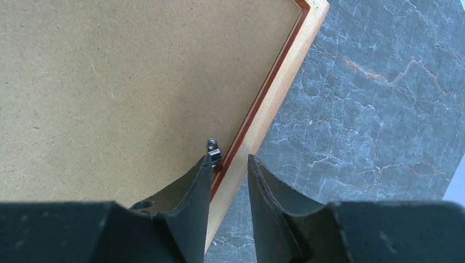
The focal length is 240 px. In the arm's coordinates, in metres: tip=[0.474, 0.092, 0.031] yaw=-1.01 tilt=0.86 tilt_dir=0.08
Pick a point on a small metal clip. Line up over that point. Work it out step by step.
Small metal clip: pixel (212, 143)
Going straight down, the gripper lands at: (220, 155)
Offset right in the picture ≈ -0.006 m
Offset up in the picture ≈ 0.009 m
Picture right, in the arm's axes = (cos(yaw), sin(yaw)) = (cos(-1.01), sin(-1.01)) = (0.532, -0.847)
Picture up, in the arm's axes = (-sin(yaw), cos(yaw)) = (0.847, 0.532)
Move = offset right × picture right + offset up × picture up = -0.006 × (0.532, -0.847) + 0.009 × (0.847, 0.532) = (0.004, 0.010) m
Target = tip + move = (0.474, 0.092) + (0.004, 0.010) = (0.478, 0.102) m
Distance to move = √(0.004² + 0.010²) = 0.011 m
Lined up before the move (within 0.02 m)? 0.011 < 0.02, so yes
